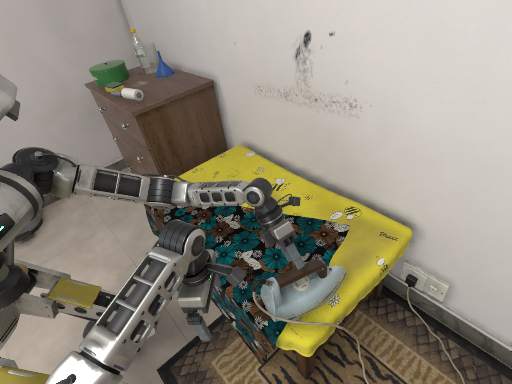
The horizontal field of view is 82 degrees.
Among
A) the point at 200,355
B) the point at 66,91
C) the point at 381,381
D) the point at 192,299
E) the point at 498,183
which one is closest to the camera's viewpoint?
the point at 192,299

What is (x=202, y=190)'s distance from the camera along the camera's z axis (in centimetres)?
76.9

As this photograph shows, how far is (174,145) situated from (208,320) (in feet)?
2.819

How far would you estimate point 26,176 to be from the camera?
0.629m

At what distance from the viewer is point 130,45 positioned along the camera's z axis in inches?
80.47

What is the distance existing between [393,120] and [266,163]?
25.74 inches

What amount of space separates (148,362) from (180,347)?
5.11 inches

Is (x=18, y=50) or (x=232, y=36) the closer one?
(x=232, y=36)

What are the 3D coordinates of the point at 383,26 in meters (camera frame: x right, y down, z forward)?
(0.333, -0.432, 0.770)

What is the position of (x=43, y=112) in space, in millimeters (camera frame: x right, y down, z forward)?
(-1352, -506, 1876)

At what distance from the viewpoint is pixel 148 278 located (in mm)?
434

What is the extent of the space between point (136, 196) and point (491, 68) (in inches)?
35.31

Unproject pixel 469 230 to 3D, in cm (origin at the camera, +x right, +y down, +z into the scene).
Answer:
(63.1, 11.4, 87.1)

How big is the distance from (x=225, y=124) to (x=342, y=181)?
0.790 meters

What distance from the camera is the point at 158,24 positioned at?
66.11 inches

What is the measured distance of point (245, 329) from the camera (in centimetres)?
99.3

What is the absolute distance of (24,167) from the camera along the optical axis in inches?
25.12

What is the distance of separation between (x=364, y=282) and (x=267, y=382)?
1.729 ft

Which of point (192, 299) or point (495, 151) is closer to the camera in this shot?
point (192, 299)

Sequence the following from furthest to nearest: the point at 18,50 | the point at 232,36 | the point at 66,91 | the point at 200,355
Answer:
the point at 66,91
the point at 18,50
the point at 232,36
the point at 200,355

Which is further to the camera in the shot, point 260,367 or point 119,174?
point 260,367

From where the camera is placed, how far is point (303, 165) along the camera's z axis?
4.316 feet

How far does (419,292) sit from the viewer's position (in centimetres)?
114.3
